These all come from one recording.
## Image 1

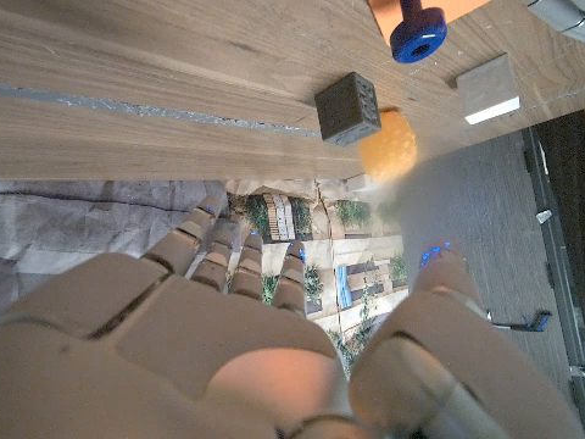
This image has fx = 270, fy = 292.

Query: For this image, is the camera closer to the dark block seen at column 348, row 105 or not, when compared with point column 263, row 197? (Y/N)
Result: Y.
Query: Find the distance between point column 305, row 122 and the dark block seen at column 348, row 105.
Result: 10.8 centimetres.
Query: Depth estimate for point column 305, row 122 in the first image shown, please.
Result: 40.6 centimetres.
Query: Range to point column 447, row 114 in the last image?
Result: 52.4 centimetres.
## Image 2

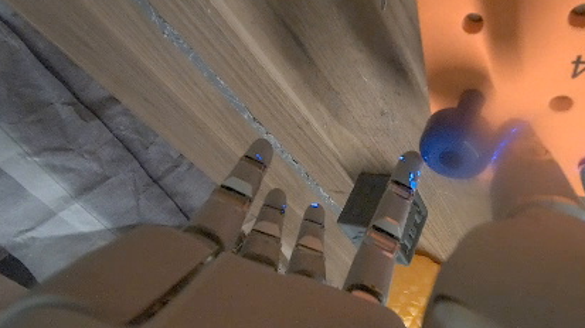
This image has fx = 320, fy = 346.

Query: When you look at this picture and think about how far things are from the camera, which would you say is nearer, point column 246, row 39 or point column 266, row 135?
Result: Point column 246, row 39.
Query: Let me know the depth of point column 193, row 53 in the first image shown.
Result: 21.6 centimetres.
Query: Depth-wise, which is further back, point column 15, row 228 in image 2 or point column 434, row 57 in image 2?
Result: Point column 15, row 228 in image 2.
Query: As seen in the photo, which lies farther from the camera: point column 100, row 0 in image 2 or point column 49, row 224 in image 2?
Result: Point column 49, row 224 in image 2.
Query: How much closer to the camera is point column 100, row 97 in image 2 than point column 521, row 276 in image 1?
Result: 165.1 centimetres.
